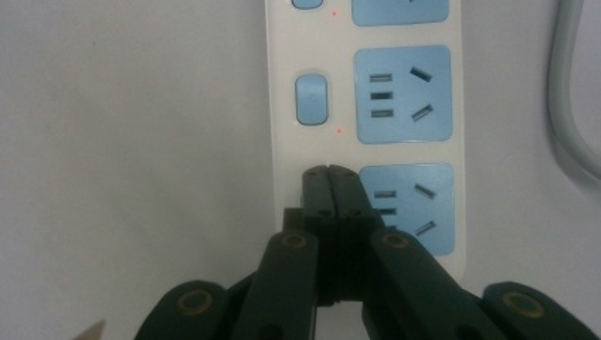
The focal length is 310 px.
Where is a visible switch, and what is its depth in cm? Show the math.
Position in the image: (312, 82)
Edges: (312, 74), (312, 123)
Size in pixels = 123 - 74 = 49 px
Actual size: about 1.8 cm
Depth = focal length * actual size / size in pixels = 310 * 1.8 / 49 = 11.4 cm
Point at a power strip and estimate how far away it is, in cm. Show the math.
Position in the image: (366, 67)
Edges: (272, 139), (462, 139)
Size in pixels = 462 - 272 = 190 px
Actual size: about 6.9 cm
Depth = focal length * actual size / size in pixels = 310 * 6.9 / 190 = 11.3 cm
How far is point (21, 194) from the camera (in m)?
0.148
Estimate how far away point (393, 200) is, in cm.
11.3
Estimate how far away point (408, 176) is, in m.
0.112
